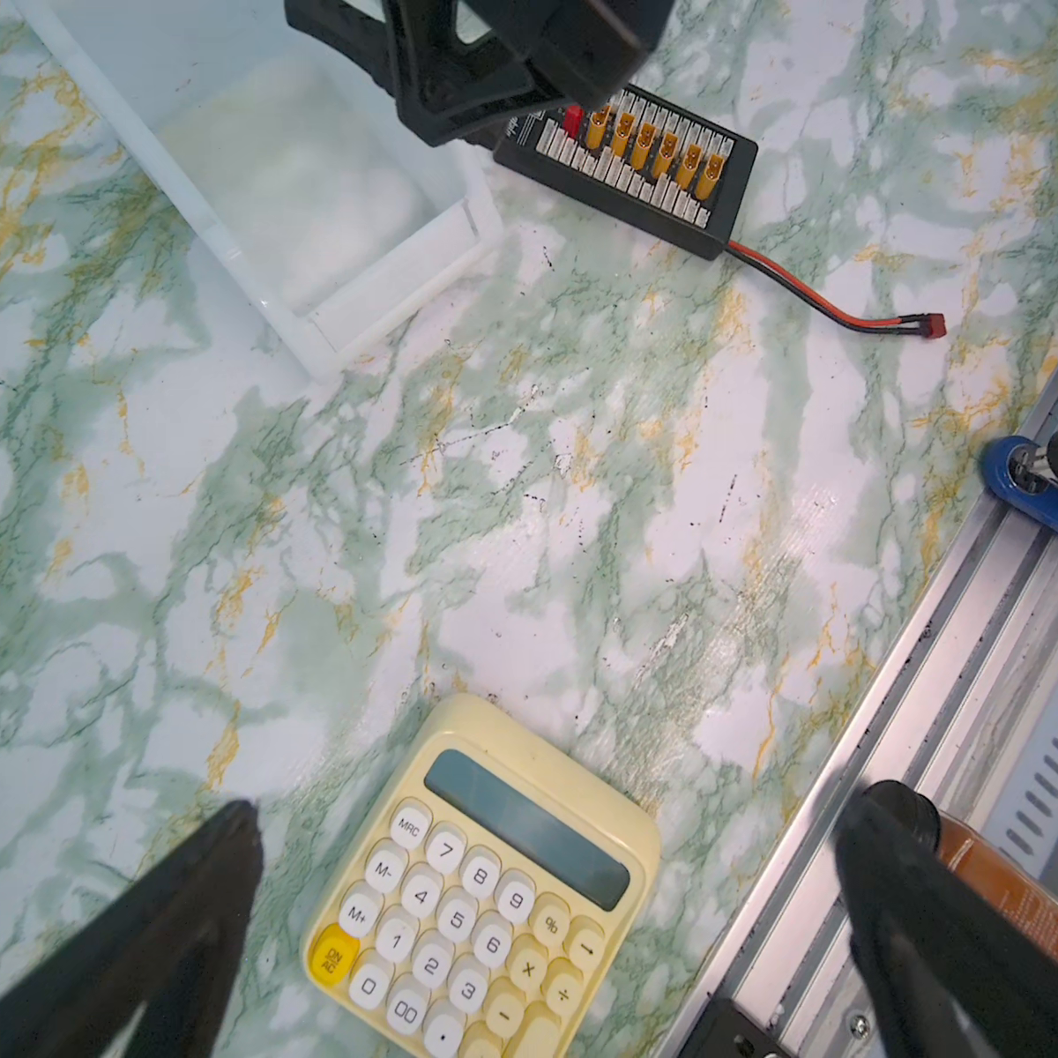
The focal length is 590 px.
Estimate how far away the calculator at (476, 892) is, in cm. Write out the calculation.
Real size: about 12.3 cm
Endpoints: (362, 828), (608, 967)
Apparent size = sqrt((608 - 362)^2 + (967 - 828)^2) = 283 px
Depth = focal length * real size / apparent size = 590 * 12.3 / 283 = 25.6 cm
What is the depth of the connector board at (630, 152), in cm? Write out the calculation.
Real size: about 7.1 cm
Endpoints: (604, 212), (656, 96)
Apparent size = sqrt((656 - 604)^2 + (212 - 96)^2) = 127 px
Depth = focal length * real size / apparent size = 590 * 7.1 / 127 = 33.0 cm
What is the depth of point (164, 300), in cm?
30.8
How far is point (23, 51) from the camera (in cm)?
31.8
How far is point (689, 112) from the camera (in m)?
0.345
